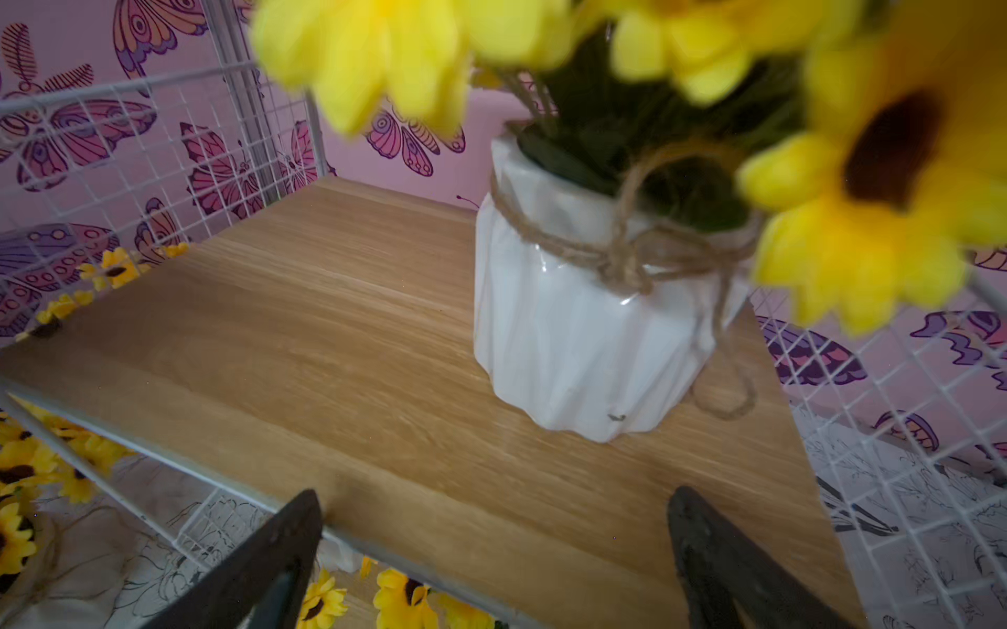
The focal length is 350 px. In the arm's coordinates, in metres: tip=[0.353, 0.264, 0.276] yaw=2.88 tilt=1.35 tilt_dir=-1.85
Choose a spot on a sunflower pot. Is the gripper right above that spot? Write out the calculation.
Sunflower pot: pixel (592, 357)
Going straight down, the gripper lands at: (493, 529)
Offset right in the picture ≈ 0.025 m
Offset up in the picture ≈ 0.029 m
Picture right, in the arm's axes = (cos(yaw), sin(yaw)) = (cos(2.88), sin(2.88)) = (-0.966, 0.259)
Picture up, in the arm's axes = (-sin(yaw), cos(yaw)) = (-0.259, -0.966)
Move = offset right × picture right + offset up × picture up = 0.025 × (-0.966, 0.259) + 0.029 × (-0.259, -0.966) = (-0.032, -0.022) m
Goal = tip + move = (0.353, 0.264) + (-0.032, -0.022) = (0.321, 0.242) m
Length of the move = √((-0.032)² + (-0.022)²) = 0.039 m
Lined up (within 0.02 m)? 0.039 ≥ 0.02, so no
